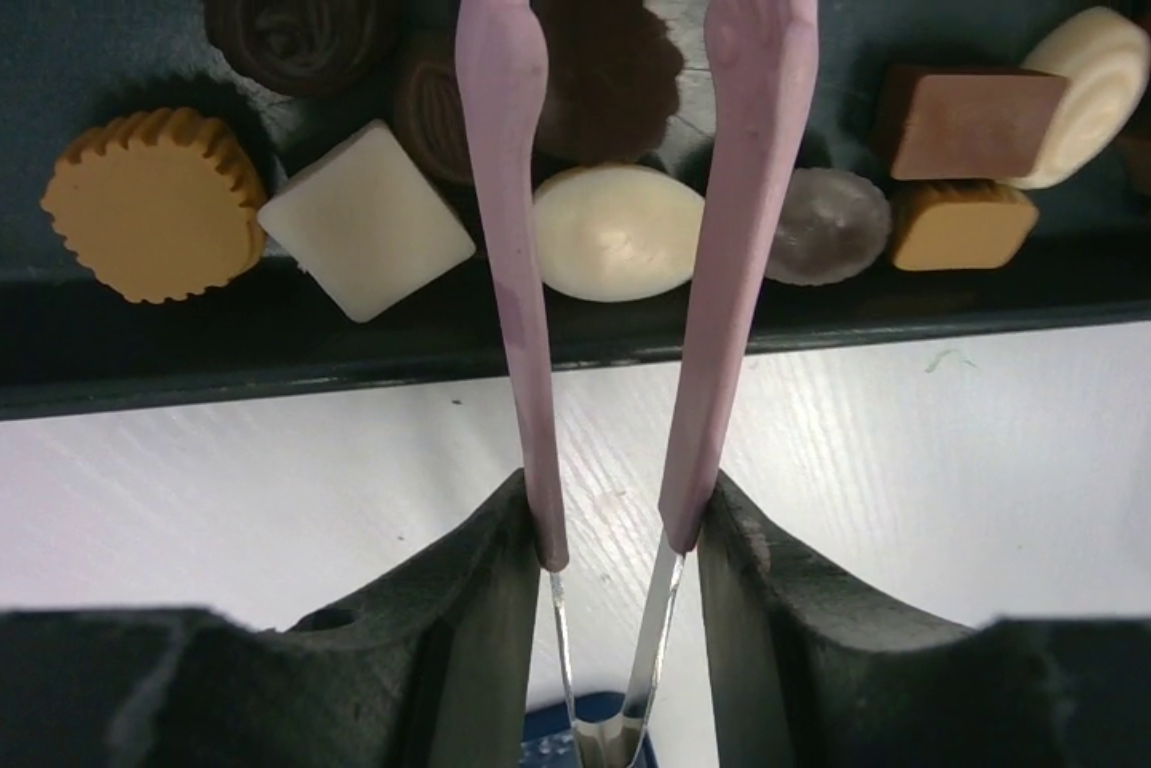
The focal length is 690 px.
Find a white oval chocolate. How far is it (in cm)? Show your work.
Location: (614, 212)
Endpoints: (618, 167), (618, 301)
Size in pixels = 301 - 167 = 134 px
Actual size ~ 2.6 cm
Depth = focal length * actual size / size in pixels = 690 * 2.6 / 134 = 13.4 cm
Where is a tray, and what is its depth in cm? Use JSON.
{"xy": [50, 64], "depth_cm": 10.7}
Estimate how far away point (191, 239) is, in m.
0.111
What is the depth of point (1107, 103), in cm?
14.6
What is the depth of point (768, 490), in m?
0.222
